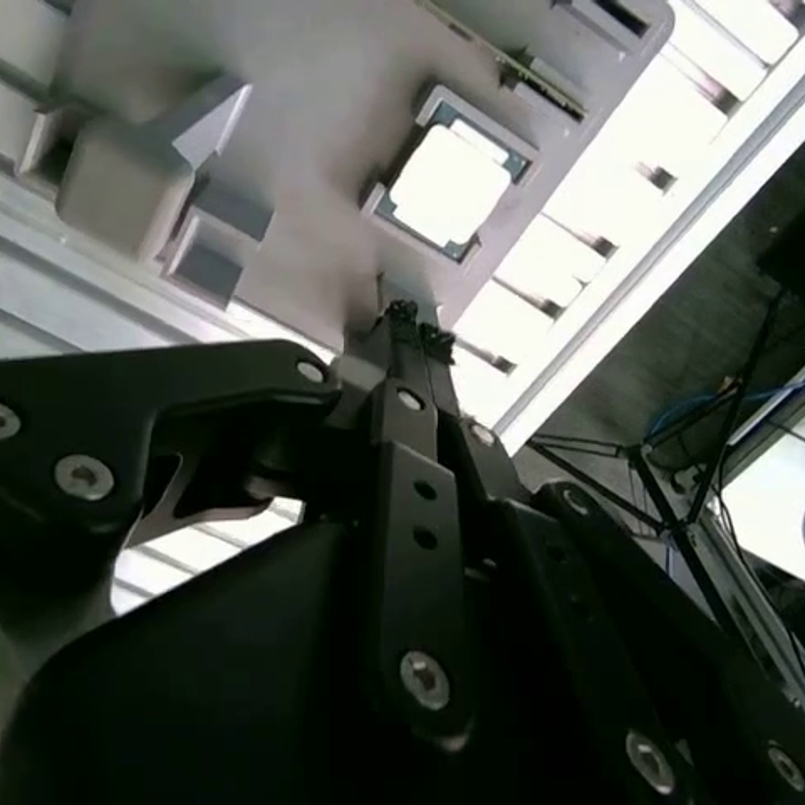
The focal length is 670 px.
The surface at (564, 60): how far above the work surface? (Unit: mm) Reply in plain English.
Measured up from the work surface, the surface at (564, 60) is at 0 mm.
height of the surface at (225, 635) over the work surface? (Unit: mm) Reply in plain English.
Measured up from the work surface, the surface at (225, 635) is at 272 mm.
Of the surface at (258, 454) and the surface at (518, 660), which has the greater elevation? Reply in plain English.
Of the surface at (258, 454) and the surface at (518, 660), the surface at (518, 660) is higher.
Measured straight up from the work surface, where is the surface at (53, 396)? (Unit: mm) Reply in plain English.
Measured up from the work surface, the surface at (53, 396) is at 248 mm.
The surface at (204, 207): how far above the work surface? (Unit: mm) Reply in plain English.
The surface at (204, 207) is 39 mm above the work surface.
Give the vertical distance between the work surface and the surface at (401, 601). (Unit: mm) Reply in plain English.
Relative to the work surface, the height of the surface at (401, 601) is 266 mm.
